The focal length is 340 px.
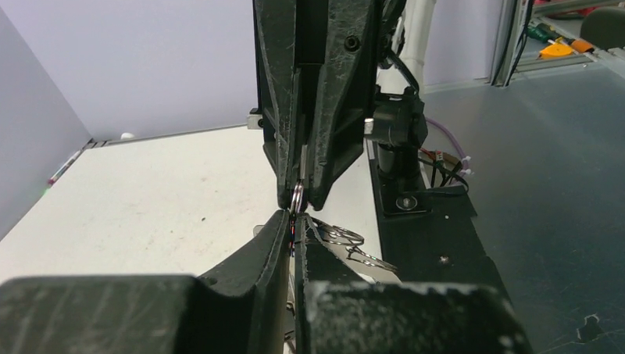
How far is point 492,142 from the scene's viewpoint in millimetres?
593

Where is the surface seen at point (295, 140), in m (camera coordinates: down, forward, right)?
(-0.016, 0.153, -0.008)

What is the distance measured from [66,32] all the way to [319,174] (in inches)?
34.80

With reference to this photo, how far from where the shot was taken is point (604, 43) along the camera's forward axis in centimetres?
80.7

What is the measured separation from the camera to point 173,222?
57.9cm

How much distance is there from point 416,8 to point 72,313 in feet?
1.588

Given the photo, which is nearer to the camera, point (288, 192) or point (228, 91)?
point (288, 192)

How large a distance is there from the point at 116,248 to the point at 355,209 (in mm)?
402

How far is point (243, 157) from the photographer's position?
0.694 meters

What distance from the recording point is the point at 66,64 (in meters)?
0.794

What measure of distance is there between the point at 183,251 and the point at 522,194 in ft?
1.686

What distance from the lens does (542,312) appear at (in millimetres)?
363

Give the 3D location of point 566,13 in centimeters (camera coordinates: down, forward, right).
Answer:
(-48.1, 100.7, 74.8)

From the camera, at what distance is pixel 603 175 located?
1.619ft

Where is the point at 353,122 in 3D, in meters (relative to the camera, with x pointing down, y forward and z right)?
(-0.030, 0.188, 0.023)

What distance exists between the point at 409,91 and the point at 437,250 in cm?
21.0

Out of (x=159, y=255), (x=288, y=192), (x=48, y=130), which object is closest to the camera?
(x=288, y=192)

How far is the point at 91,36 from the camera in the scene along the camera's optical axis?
2.462ft

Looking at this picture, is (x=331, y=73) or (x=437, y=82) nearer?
(x=331, y=73)

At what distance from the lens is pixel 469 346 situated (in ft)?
0.097

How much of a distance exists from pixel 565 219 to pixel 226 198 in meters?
0.513

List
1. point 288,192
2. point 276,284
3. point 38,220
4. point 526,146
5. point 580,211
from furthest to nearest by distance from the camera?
point 38,220
point 526,146
point 580,211
point 288,192
point 276,284

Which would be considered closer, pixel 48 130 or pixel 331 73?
pixel 331 73
